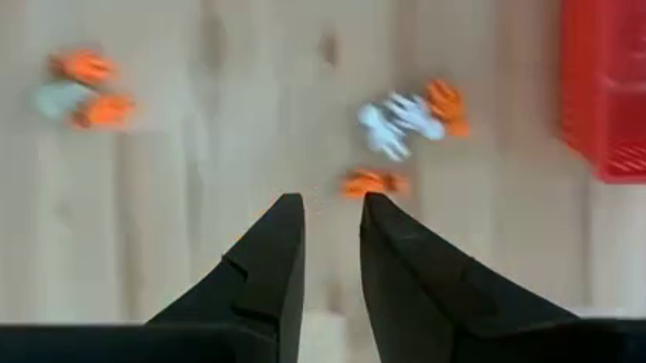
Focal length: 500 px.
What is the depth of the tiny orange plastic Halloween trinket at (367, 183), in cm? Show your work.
Real size: about 3.7 cm
Edges: (343, 183), (408, 183)
Size in the image = 408 - 343 = 65 px
Distance from the camera = focal length * real size / size in the image = 500 * 3.7 / 65 = 28.5 cm
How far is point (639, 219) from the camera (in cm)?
28.6
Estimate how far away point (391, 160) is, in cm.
28.8
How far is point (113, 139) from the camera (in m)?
0.293
